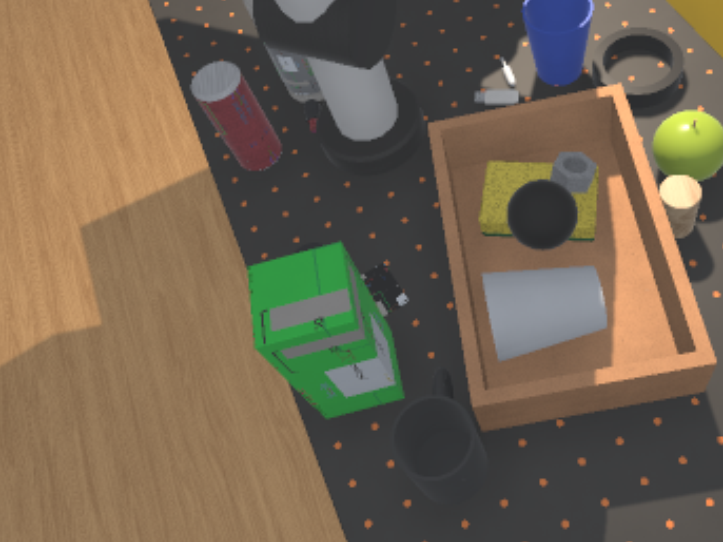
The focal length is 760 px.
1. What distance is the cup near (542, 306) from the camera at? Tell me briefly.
Close to 25.3 in.
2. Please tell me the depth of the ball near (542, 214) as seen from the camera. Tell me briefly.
Somewhere near 26.0 in.
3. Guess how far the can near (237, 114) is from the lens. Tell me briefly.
Roughly 31.4 in.
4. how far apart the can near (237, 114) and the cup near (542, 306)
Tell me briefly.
I'd say 14.9 in.
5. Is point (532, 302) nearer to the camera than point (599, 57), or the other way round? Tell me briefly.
It's point (532, 302).
